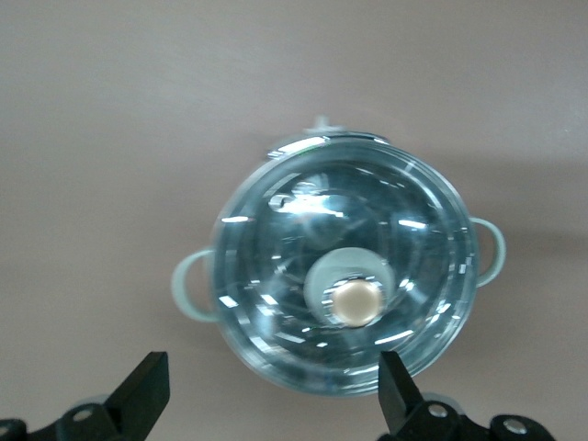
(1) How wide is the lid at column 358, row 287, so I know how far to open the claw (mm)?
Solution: Close to 245 millimetres.
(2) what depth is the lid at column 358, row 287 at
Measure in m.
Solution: It's 0.253 metres away.
